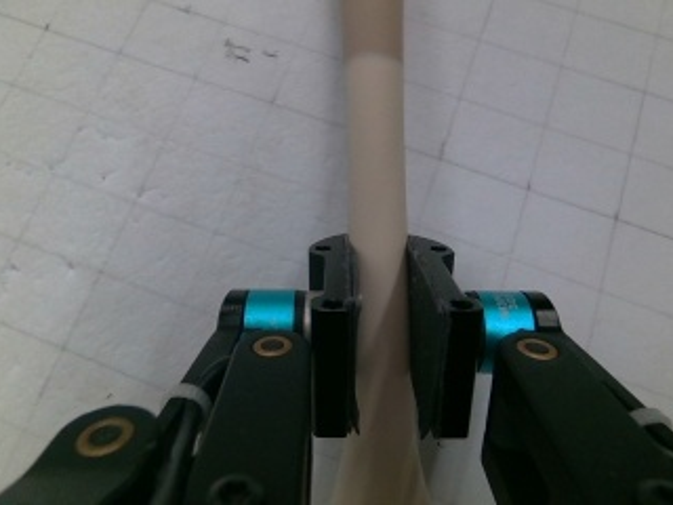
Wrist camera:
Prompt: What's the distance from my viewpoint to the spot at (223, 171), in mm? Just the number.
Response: 122

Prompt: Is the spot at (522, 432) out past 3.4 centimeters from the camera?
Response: yes

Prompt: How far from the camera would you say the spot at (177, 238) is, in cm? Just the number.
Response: 11.8

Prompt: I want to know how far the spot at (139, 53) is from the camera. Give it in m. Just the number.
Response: 0.131

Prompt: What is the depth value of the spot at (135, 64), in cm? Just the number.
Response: 13.0

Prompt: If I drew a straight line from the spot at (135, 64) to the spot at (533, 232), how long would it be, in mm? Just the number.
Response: 120

